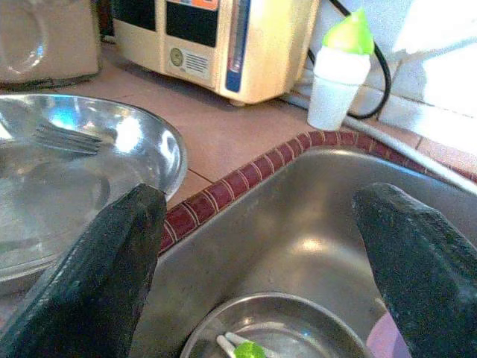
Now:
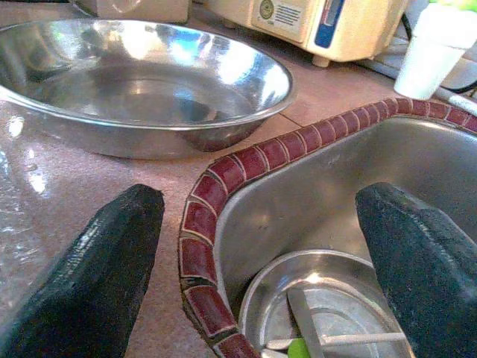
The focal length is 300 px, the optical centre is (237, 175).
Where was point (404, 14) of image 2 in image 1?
[309, 49]
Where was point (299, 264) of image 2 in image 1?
[236, 313]
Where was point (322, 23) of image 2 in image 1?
[229, 70]
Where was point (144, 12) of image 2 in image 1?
[46, 70]
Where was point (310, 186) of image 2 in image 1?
[232, 236]
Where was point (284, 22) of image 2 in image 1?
[194, 69]
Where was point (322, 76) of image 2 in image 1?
[239, 117]
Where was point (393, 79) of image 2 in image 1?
[307, 111]
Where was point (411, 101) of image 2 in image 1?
[323, 133]
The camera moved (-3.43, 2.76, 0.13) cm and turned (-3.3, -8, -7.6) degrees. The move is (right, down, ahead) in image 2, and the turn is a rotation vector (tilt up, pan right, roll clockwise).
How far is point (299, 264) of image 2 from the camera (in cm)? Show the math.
In image 1: (236, 313)
Lens distortion: small
Corrected for the turn = (236, 313) rotated by (3.3, 8, 7.6) degrees = (261, 295)
Shift in x = 261 − 299 = -38 px
Pixels from centre = 261 − 237 = 24 px
Depth = (focal length × move right − pixels from centre × move ahead) / shift = (300 × (-3.43) − 24 × 0.13) / (-38) = (-1029 − 3.12) / (-38) = -1032.12 / (-38) = 27.2 cm
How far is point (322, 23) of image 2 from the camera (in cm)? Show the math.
In image 1: (229, 70)
Lens distortion: small
Corrected for the turn = (229, 70) rotated by (3.3, 8, 7.6) degrees = (287, 52)
Shift in x = 287 − 322 = -35 px
Pixels from centre = 287 − 237 = 50 px
Depth = (focal length × move right − pixels from centre × move ahead) / shift = (300 × (-3.43) − 50 × 0.13) / (-35) = (-1029 − 6.5) / (-35) = -1035.5 / (-35) = 29.6 cm
